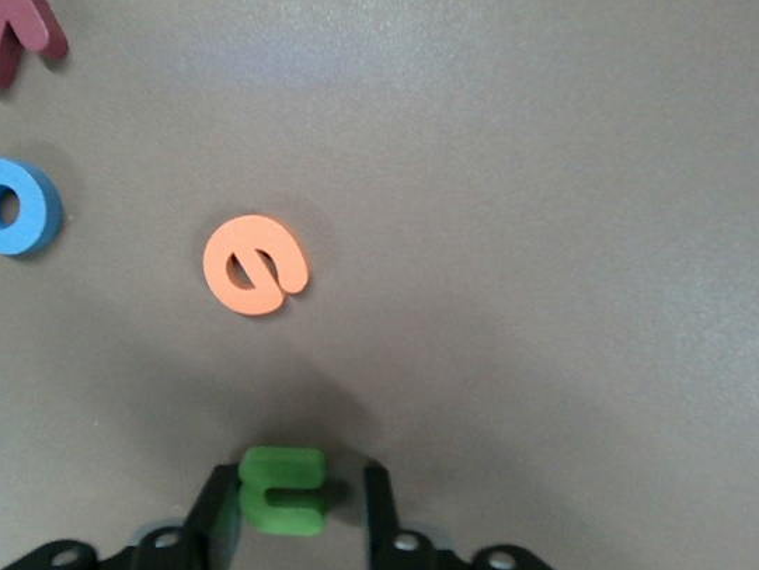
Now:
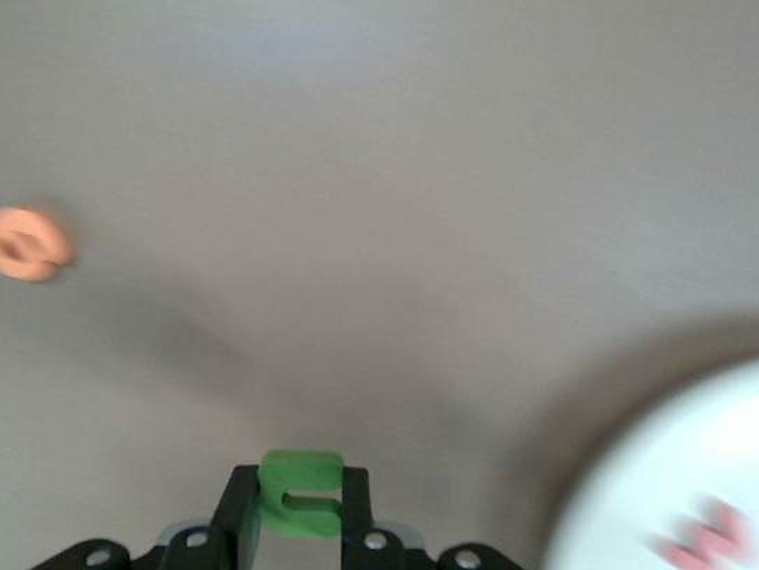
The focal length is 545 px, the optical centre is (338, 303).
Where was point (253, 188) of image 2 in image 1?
[576, 206]
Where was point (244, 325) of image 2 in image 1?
[534, 395]
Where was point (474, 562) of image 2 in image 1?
on the gripper
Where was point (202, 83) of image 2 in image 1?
[526, 57]
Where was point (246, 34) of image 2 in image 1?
out of view
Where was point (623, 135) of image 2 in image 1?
out of view
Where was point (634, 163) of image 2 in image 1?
out of view
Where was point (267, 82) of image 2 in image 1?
[618, 58]
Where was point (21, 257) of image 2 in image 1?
[246, 283]
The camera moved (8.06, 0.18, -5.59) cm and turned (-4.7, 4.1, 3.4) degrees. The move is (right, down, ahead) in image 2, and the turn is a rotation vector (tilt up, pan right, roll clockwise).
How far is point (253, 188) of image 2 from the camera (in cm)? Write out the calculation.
Same point in image 1: (576, 206)
Lens distortion: small
Corrected for the turn = (576, 206) rotated by (4.7, -4.1, -3.4) degrees = (528, 150)
Shift in x = 528 − 253 = 275 px
Pixels from centre = 528 − 338 = 190 px
Depth = (focal length × move right − pixels from centre × move ahead) / shift = (545 × 8.06 − 190 × (-5.59)) / 275 = (4392.7 − (-1062.1)) / 275 = 5454.8 / 275 = 19.8 cm
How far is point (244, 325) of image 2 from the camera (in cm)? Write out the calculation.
Same point in image 1: (534, 395)
Lens distortion: small
Corrected for the turn = (534, 395) rotated by (4.7, -4.1, -3.4) degrees = (493, 338)
Shift in x = 493 − 244 = 249 px
Pixels from centre = 493 − 338 = 155 px
Depth = (focal length × move right − pixels from centre × move ahead) / shift = (545 × 8.06 − 155 × (-5.59)) / 249 = (4392.7 − (-866.45)) / 249 = 5259.15 / 249 = 21.1 cm
